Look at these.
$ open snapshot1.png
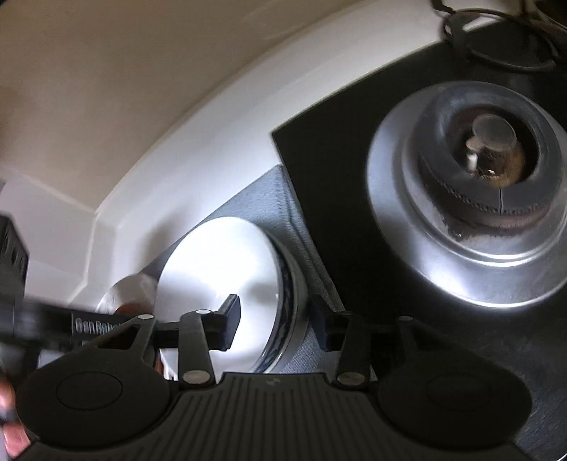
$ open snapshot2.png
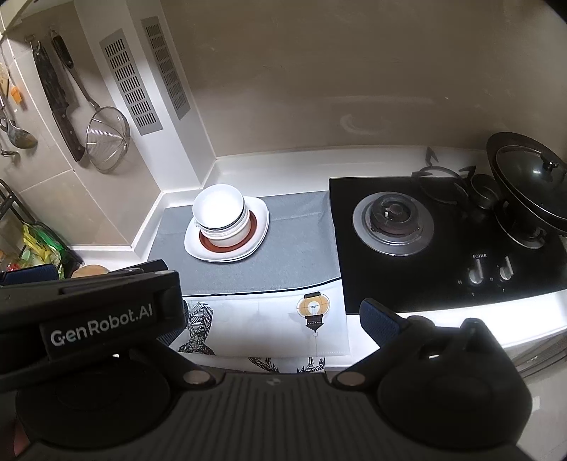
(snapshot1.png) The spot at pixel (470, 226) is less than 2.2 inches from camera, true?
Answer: No
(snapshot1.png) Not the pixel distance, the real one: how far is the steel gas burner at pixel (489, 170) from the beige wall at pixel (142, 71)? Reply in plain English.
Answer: The direct distance between the steel gas burner at pixel (489, 170) and the beige wall at pixel (142, 71) works out to 14.6 inches.
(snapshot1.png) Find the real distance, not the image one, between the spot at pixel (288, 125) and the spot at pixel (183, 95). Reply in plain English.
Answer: The estimated distance from the spot at pixel (183, 95) to the spot at pixel (288, 125) is 6.0 inches.
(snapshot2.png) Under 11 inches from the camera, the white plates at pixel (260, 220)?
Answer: No
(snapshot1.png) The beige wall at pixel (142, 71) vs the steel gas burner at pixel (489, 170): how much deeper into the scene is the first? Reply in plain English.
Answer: With the steel gas burner at pixel (489, 170) set to zero depth, the beige wall at pixel (142, 71) sits at 5.4 inches.
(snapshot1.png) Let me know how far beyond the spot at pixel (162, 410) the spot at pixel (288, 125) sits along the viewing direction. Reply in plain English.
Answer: Measured from the camera, the spot at pixel (288, 125) sits behind the spot at pixel (162, 410) by 9.4 inches.
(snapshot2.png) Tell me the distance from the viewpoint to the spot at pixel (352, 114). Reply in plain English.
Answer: The spot at pixel (352, 114) is at a depth of 26.1 inches.
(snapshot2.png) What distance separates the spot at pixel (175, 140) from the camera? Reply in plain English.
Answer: The spot at pixel (175, 140) is at a depth of 25.2 inches.
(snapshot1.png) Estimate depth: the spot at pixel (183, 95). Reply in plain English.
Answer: The spot at pixel (183, 95) lies at roughly 12.0 inches from the camera.
